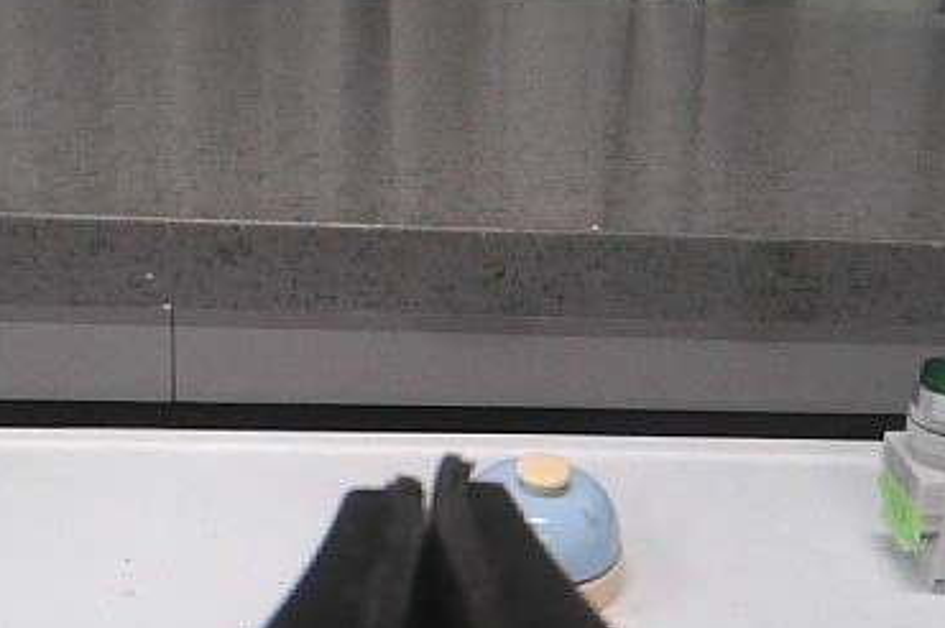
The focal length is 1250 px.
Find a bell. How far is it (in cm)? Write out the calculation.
Pixel: (563, 527)
Endpoints: (519, 457), (620, 570)
Apparent size = sqrt((620 - 519)**2 + (570 - 457)**2) = 152 px
Physical size ~ 5.3 cm
Depth = focal length * physical size / apparent size = 1250 * 5.3 / 152 = 43.6 cm
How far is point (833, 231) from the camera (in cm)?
53.2
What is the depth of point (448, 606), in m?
0.102
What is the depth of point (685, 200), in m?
0.561
